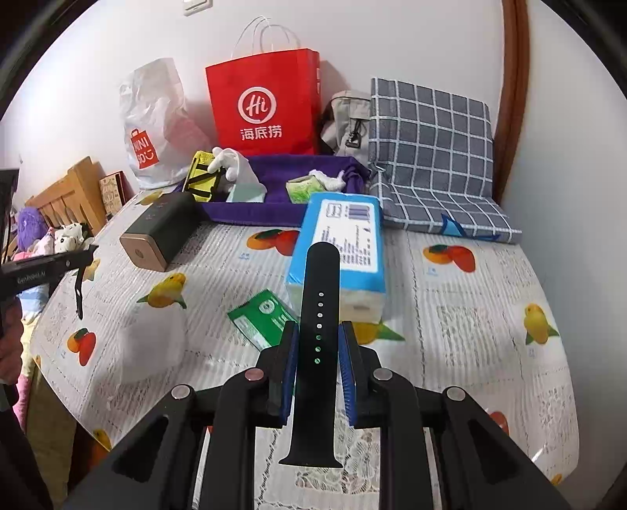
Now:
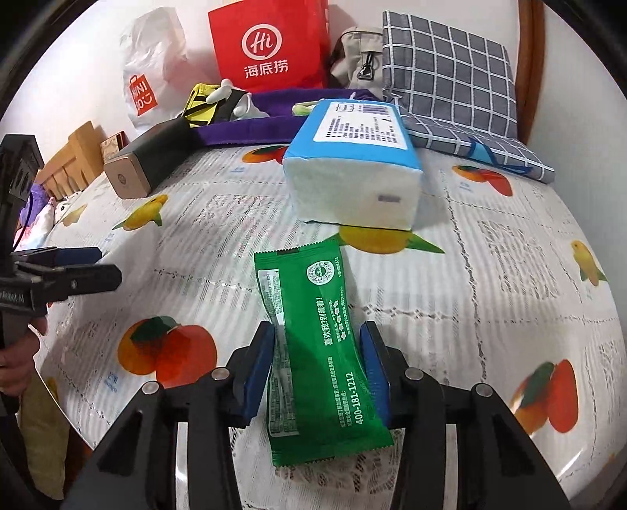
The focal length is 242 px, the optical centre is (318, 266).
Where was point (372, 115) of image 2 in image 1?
[355, 222]
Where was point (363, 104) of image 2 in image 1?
[349, 203]
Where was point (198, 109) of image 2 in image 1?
[201, 179]
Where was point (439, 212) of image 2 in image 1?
[405, 301]
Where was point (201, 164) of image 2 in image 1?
[209, 242]
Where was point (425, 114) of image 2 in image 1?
[406, 184]
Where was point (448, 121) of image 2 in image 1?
[427, 189]
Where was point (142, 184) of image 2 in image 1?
[159, 261]
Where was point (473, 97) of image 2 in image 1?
[451, 163]
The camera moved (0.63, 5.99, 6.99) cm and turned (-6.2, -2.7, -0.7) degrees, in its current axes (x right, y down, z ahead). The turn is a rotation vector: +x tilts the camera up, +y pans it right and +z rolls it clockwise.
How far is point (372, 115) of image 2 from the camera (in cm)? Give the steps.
In image 1: (355, 222)
Lens distortion: too large to triangulate
Depth by eye ≈ 18.2 cm
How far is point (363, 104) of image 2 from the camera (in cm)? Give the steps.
In image 1: (349, 203)
Lens distortion: too large to triangulate
Depth by eye ≈ 20.4 cm
